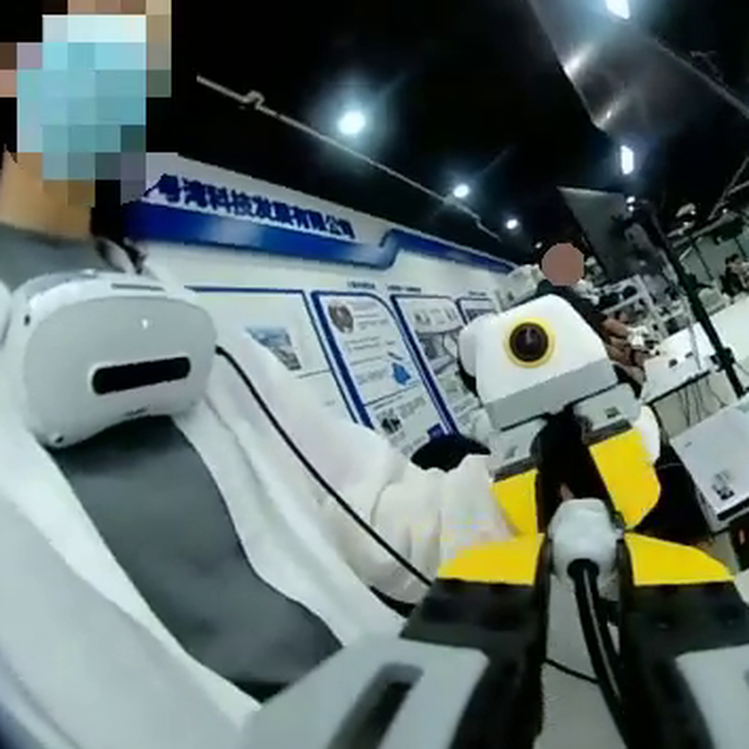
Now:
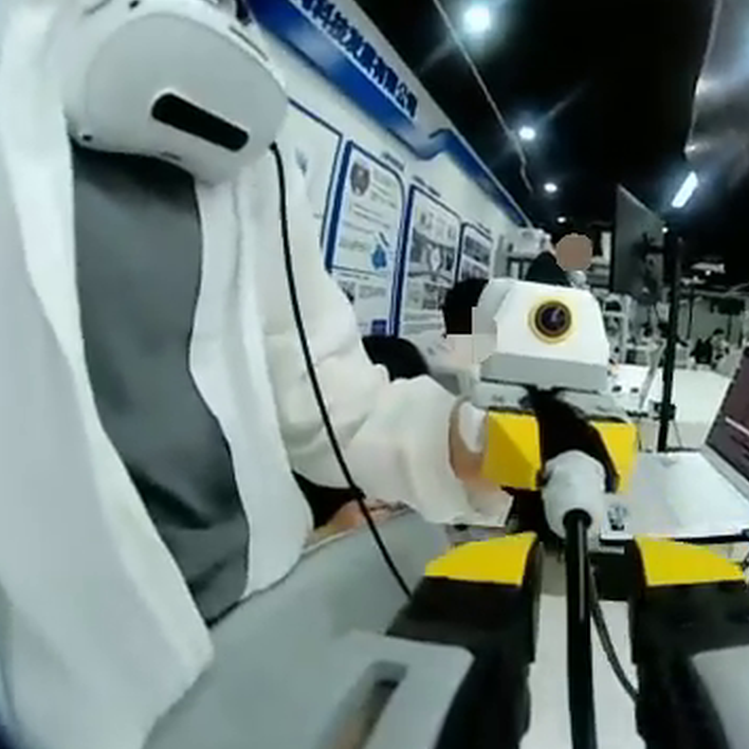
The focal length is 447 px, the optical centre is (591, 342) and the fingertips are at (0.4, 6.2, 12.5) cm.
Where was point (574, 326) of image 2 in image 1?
[552, 338]
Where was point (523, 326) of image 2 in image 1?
[505, 364]
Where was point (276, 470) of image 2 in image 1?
[375, 616]
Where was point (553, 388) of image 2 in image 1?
[565, 406]
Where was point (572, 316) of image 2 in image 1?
[545, 329]
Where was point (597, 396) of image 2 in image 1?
[612, 393]
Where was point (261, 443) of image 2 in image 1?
[348, 601]
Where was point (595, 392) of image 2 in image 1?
[606, 389]
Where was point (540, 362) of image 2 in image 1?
[539, 389]
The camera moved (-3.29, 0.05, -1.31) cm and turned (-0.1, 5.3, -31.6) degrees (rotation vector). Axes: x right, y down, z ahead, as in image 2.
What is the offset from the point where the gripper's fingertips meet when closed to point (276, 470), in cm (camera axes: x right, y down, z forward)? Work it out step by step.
Same point in image 1: (375, 616)
Lens distortion: too large to triangulate
Depth ≈ 23.7 cm
Right of the camera ≈ -21.2 cm
Down from the camera ≈ 8.7 cm
From the fingertips = (right, down, depth) - fingertips = (-21.2, 8.7, 23.7) - (0.4, 6.2, 12.5) = (-21.6, 2.5, 11.2) cm
Between the fingers? no
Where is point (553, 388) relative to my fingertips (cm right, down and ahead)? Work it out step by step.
Same point in image 1: (565, 406)
Lens distortion: small
Without the rotation = (565, 406) rotated by (0.1, -5.3, 31.6) degrees = (495, 371)
Parallax in x = 495 - 553 = -58 px
Pixels from centre = 495 - 591 = -96 px
Depth = (focal length · move right - pixels from centre · move ahead) / parallax = (447 · (-3.29) - (-96) · (-1.31)) / (-58) = (-1470.63 - 125.76) / (-58) = -1596.39 / (-58) = 27.5 cm
Right of the camera = (x - centre x) · depth / focal length = (553 - 591) · 27.5 / 447 = -2.3 cm
Down from the camera = (y - centre y) · depth / focal length = (388 - 342) · 27.5 / 447 = 2.8 cm
From the fingertips = (right, down, depth) - fingertips = (-2.3, 2.8, 27.5) - (0.4, 6.2, 12.5) = (-2.7, -3.4, 15.0) cm
Between the fingers? no
